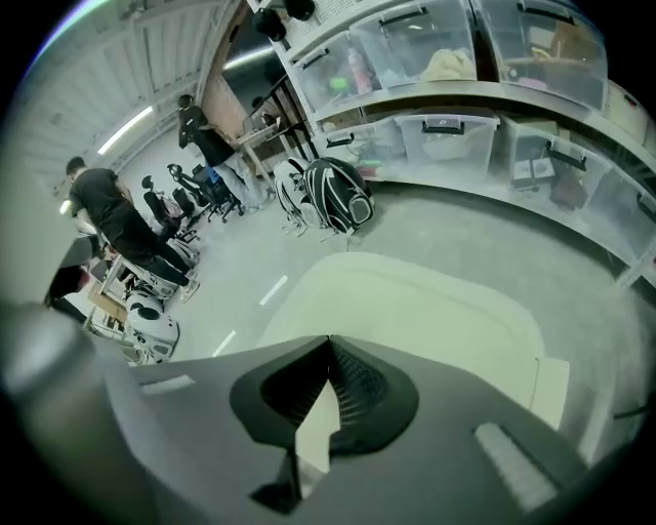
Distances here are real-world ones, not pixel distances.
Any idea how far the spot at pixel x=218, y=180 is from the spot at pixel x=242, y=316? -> 1.88 meters
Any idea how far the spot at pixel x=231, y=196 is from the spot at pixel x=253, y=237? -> 1.22 meters
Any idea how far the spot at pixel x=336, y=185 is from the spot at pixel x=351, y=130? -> 0.28 meters
